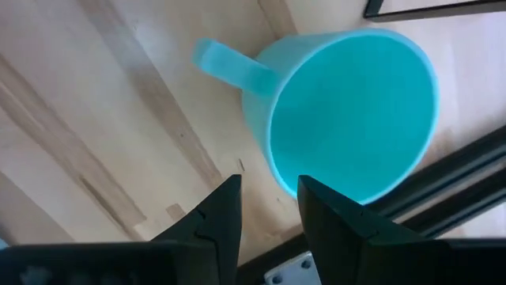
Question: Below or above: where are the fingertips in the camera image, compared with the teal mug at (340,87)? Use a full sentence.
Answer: In the camera image, the fingertips are below the teal mug at (340,87).

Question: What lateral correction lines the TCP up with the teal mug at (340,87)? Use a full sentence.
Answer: With respect to the gripper tips, the lateral displacement of the teal mug at (340,87) is 5.3 centimetres to the right.

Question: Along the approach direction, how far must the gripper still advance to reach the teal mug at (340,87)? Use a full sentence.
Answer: The forward offset of the teal mug at (340,87) from the gripper's fingertips along the tool axis is 9.1 centimetres.

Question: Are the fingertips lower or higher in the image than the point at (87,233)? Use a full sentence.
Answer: In the image, the fingertips appear higher than the point at (87,233).

